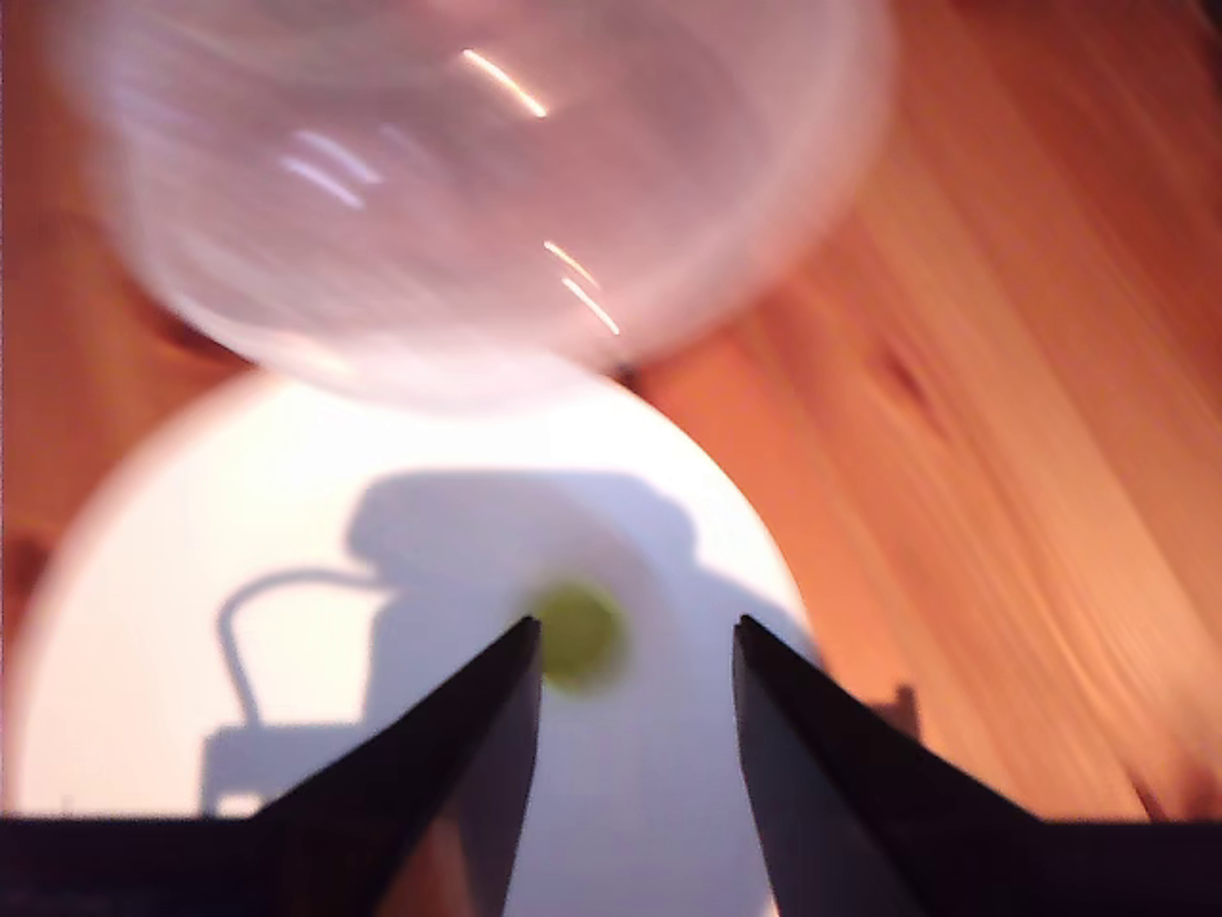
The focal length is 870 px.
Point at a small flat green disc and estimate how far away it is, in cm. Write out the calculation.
Location: (577, 637)
Edges: (570, 581), (592, 688)
Span in the image = √((592 - 570)² + (688 - 581)²) = 109 px
True span ≈ 3.0 cm
Depth = focal length · true span / span in the image = 870 · 3.0 / 109 = 23.9 cm
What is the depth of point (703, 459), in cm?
25.3
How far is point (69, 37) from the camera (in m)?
0.309
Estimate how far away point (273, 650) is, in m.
0.238
